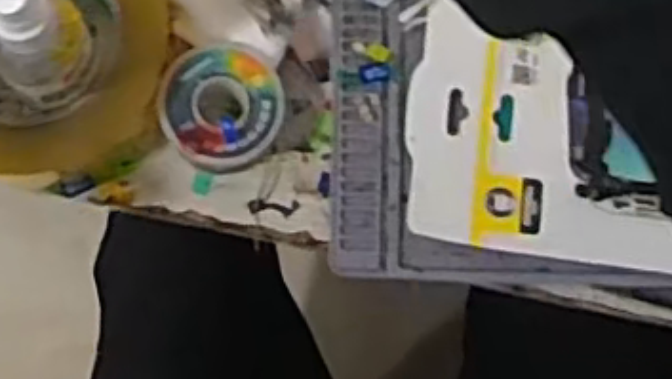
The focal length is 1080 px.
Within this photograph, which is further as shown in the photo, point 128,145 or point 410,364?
point 410,364

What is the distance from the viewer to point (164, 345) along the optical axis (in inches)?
30.08

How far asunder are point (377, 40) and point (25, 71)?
0.172 metres

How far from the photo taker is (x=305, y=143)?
503mm

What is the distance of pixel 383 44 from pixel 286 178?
77mm

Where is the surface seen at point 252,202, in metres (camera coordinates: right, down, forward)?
(-0.038, 0.006, 0.494)

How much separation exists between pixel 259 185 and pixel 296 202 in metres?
0.019

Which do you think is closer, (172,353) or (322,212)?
(322,212)

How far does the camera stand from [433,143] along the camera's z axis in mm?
497

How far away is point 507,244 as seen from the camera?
0.491 metres

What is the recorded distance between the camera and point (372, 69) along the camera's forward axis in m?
0.501

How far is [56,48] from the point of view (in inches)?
15.56

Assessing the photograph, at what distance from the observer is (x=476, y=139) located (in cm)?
49.6

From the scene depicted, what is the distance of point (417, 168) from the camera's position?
1.622ft

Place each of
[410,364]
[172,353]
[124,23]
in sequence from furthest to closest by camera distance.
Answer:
[410,364]
[172,353]
[124,23]

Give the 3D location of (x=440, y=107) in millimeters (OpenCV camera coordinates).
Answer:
(48, -38, 499)

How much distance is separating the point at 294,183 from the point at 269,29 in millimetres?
72

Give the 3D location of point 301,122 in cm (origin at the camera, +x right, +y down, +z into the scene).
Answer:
(-1.6, -3.1, 50.3)

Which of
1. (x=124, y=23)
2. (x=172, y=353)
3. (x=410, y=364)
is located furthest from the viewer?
(x=410, y=364)

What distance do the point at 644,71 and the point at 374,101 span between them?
0.169m

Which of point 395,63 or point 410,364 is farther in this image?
point 410,364

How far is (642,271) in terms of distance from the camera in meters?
0.481

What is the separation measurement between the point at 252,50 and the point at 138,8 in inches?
2.11
